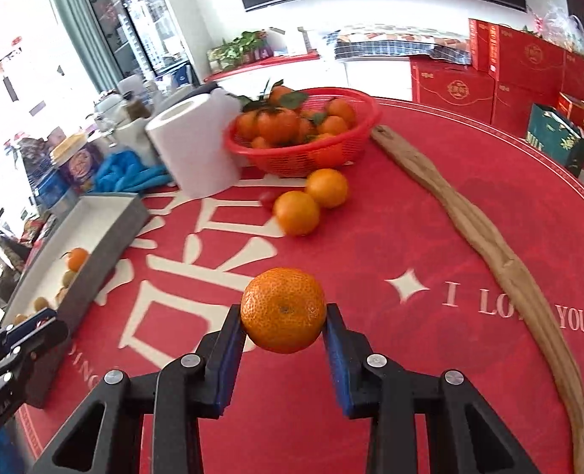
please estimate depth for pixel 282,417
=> The distance from the camera to pixel 282,417 is 12.4 centimetres.
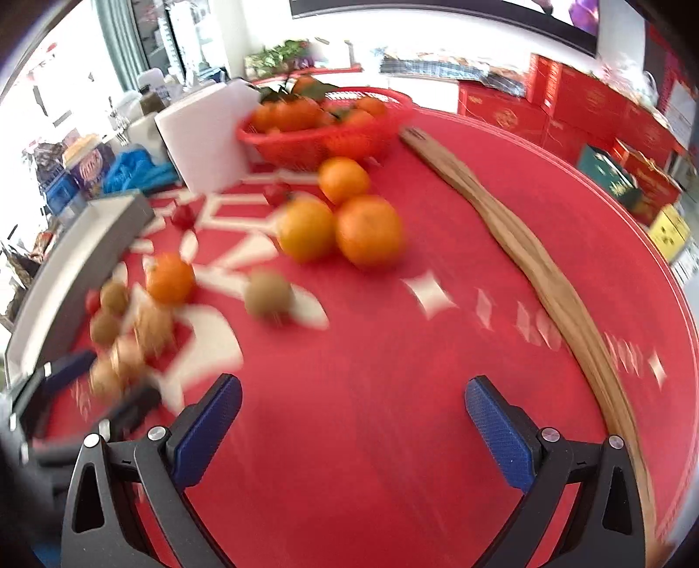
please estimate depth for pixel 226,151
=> The distance from the camera to pixel 226,151 is 20.5 centimetres.
